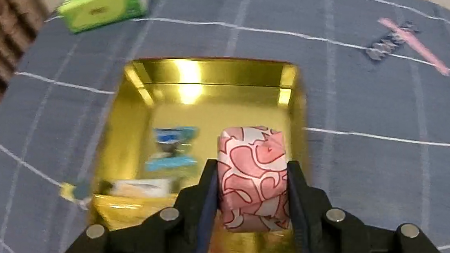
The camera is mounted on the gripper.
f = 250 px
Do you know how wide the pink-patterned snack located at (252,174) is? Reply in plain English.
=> The real width of the pink-patterned snack located at (252,174) is roughly 3.0 cm.
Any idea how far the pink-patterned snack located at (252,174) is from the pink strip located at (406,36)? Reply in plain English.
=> Between the pink-patterned snack located at (252,174) and the pink strip located at (406,36), the distance is 34.9 cm.
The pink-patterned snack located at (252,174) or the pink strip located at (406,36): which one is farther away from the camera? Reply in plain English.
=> In this photo, of the pink-patterned snack located at (252,174) and the pink strip located at (406,36), the more distant one is the pink strip.
